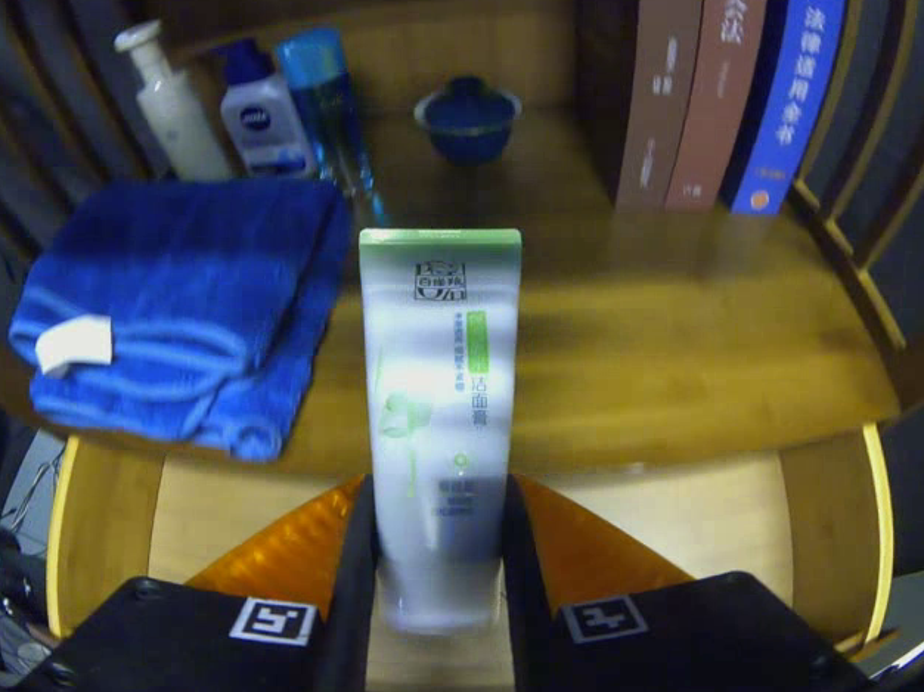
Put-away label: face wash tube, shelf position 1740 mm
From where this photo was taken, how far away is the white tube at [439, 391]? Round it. 11 centimetres
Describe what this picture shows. A gripper with black and orange fingers holds a white and green tube in front of a wooden shelf with a blue towel, bottles, a small dark bowl and some books.
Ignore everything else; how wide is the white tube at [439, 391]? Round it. 3 centimetres
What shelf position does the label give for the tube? 1740 mm
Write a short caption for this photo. A gripper holding a white tube at a wooden shelf.
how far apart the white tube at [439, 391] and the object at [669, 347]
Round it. 15 centimetres
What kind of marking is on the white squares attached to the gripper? They have black-and-white blocky patterns, like printed marker codes.
